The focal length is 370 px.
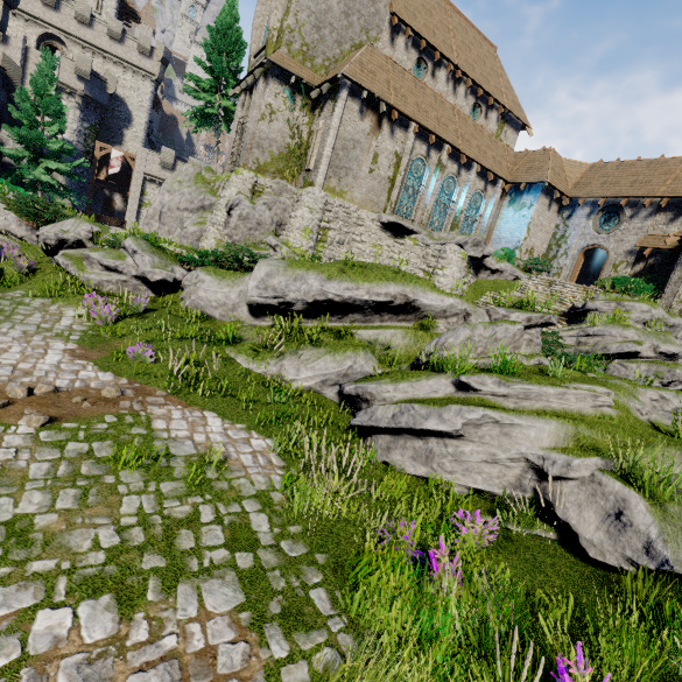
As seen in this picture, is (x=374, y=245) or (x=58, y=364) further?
(x=374, y=245)

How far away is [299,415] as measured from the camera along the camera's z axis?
8723mm

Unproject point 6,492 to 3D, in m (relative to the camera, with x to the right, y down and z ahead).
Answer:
(-3.87, 1.75, 4.39)

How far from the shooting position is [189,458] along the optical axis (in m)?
5.96

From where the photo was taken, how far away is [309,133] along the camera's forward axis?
22325 millimetres

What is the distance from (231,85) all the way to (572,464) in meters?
33.0

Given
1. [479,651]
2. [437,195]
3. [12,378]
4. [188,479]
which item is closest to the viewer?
[479,651]

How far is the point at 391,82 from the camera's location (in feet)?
69.9

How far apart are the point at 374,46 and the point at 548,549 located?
1007 inches

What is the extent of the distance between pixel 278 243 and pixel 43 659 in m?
17.5

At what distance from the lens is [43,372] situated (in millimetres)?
7295

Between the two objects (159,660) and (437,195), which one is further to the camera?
(437,195)

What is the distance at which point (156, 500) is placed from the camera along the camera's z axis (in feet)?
16.1

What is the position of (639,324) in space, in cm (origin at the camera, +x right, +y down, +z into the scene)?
(1322, -73, 1632)

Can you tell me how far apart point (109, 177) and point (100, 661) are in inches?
2192

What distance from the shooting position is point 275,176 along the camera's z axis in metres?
22.3

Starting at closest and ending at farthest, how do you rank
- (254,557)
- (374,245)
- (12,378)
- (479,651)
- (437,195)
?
(479,651)
(254,557)
(12,378)
(374,245)
(437,195)

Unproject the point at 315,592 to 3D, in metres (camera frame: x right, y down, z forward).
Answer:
(-0.29, 2.82, 4.22)

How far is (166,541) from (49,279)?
12570mm

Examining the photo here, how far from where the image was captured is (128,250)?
12.6 meters

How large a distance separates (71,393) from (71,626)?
4688 mm

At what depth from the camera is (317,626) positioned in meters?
3.78

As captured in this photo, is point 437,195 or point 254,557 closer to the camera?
point 254,557
